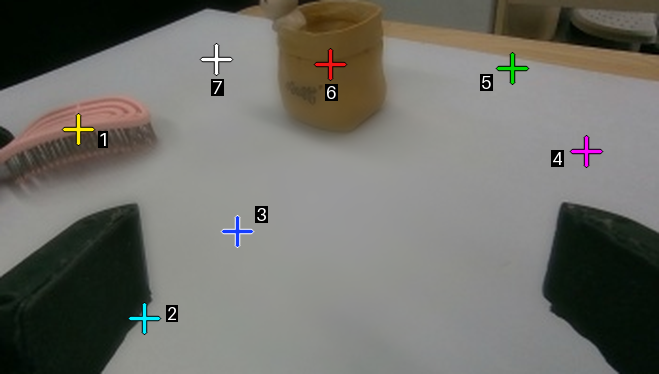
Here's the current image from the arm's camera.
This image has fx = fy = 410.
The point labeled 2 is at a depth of twenty centimetres.
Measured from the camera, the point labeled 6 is twenty-eight centimetres away.
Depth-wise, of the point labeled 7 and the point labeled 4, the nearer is the point labeled 4.
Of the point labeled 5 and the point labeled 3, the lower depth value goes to the point labeled 3.
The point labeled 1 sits thirty-one centimetres from the camera.
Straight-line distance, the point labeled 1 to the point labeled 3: seventeen centimetres.
